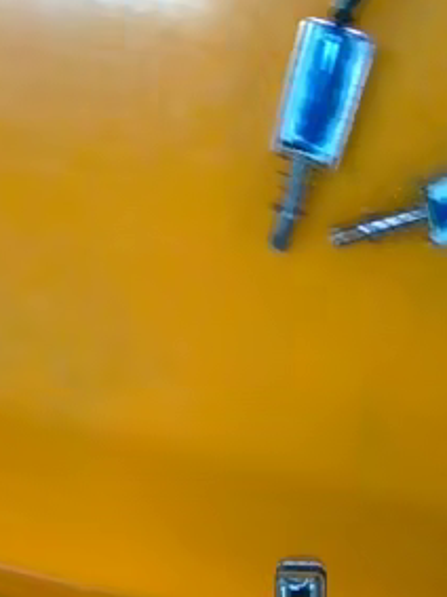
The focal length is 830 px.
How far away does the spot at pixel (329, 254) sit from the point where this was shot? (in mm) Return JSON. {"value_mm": 211}
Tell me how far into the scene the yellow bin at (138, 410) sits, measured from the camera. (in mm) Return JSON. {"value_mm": 230}
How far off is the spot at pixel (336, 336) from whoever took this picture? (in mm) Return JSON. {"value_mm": 217}
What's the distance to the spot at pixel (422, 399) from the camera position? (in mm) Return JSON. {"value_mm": 219}
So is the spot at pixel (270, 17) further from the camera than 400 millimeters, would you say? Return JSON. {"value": false}
